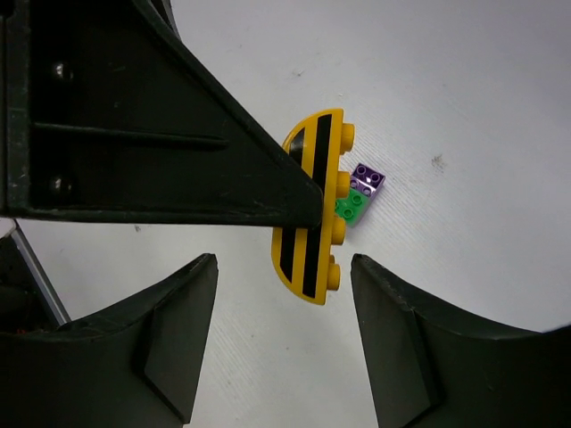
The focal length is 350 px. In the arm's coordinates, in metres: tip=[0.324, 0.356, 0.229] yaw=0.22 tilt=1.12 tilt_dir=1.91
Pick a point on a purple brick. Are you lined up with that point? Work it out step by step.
Purple brick: pixel (368, 178)
Where the gripper would land if lowered vertically: (337, 286)
Offset right in the image: about 0.037 m
Offset up in the image: about 0.105 m
Image right, in the arm's axes = (cos(yaw), sin(yaw)) = (cos(0.22), sin(0.22)) = (0.976, 0.218)
Image up, in the arm's axes = (-sin(yaw), cos(yaw)) = (-0.218, 0.976)
Move = offset right * image right + offset up * image up = 0.037 * (0.976, 0.218) + 0.105 * (-0.218, 0.976) = (0.013, 0.111) m
Target = tip + move = (0.324, 0.356) + (0.013, 0.111) = (0.337, 0.467) m
Length of the move = sqrt(0.013^2 + 0.111^2) = 0.112 m
Lined up (within 0.02 m)? 0.112 >= 0.02, so no
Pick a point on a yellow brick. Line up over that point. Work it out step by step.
Yellow brick: pixel (326, 215)
Where the gripper would land if lowered vertically: (337, 286)
Offset right in the image: about 0.024 m (measured in the arm's xy plane; from this camera angle, the point appears left of the landing spot)
Offset up in the image: about 0.010 m
Image right, in the arm's axes = (cos(yaw), sin(yaw)) = (cos(0.22), sin(0.22)) = (0.976, 0.218)
Image up, in the arm's axes = (-sin(yaw), cos(yaw)) = (-0.218, 0.976)
Move = offset right * image right + offset up * image up = 0.024 * (0.976, 0.218) + 0.010 * (-0.218, 0.976) = (0.021, 0.015) m
Target = tip + move = (0.324, 0.356) + (0.021, 0.015) = (0.345, 0.371) m
Length of the move = sqrt(0.021^2 + 0.015^2) = 0.026 m
Lined up before the move (within 0.02 m)? 0.026 >= 0.02, so no
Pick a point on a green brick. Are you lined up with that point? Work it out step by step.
Green brick: pixel (354, 208)
Where the gripper would land if lowered vertically: (337, 286)
Offset right in the image: about 0.023 m
Offset up in the image: about 0.070 m
Image right, in the arm's axes = (cos(yaw), sin(yaw)) = (cos(0.22), sin(0.22)) = (0.976, 0.218)
Image up, in the arm's axes = (-sin(yaw), cos(yaw)) = (-0.218, 0.976)
Move = offset right * image right + offset up * image up = 0.023 * (0.976, 0.218) + 0.070 * (-0.218, 0.976) = (0.007, 0.073) m
Target = tip + move = (0.324, 0.356) + (0.007, 0.073) = (0.331, 0.429) m
Length of the move = sqrt(0.007^2 + 0.073^2) = 0.073 m
Lined up (within 0.02 m)? 0.073 >= 0.02, so no
